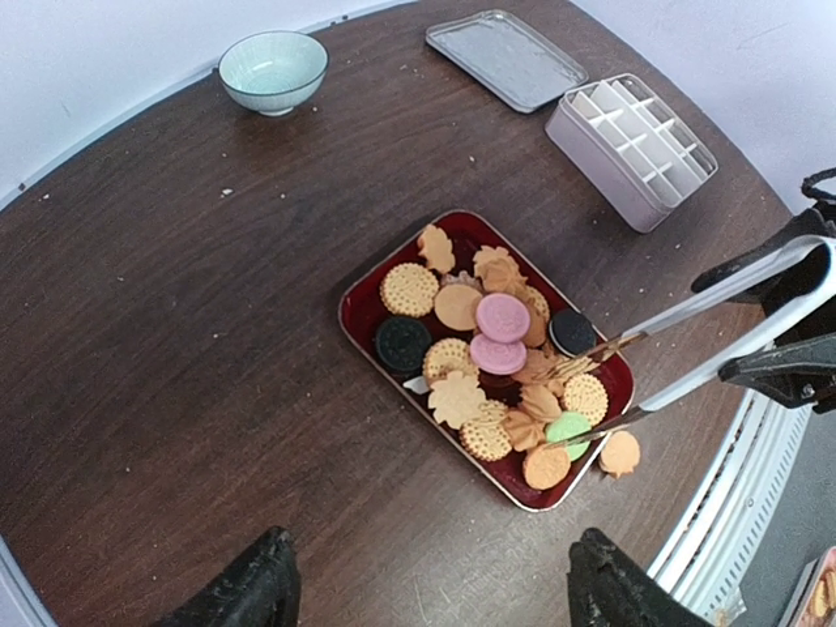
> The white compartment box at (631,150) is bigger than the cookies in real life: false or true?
True.
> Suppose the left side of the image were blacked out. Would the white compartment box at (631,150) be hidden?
No.
